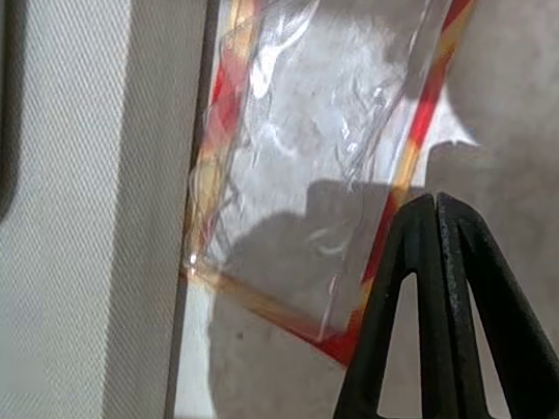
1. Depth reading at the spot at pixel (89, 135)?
Close to 19.2cm.
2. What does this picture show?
A clear plastic package or wrapper with a red and yellow border lies on a grey surface beside a pale textured object, with black gripper fingers at the lower right.
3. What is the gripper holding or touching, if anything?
The gripper doesn't appear to be holding anything; its black fingers are closed together.
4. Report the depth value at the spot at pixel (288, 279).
I'd say 20.9cm.
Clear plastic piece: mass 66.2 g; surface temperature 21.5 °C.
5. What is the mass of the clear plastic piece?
66.2 g
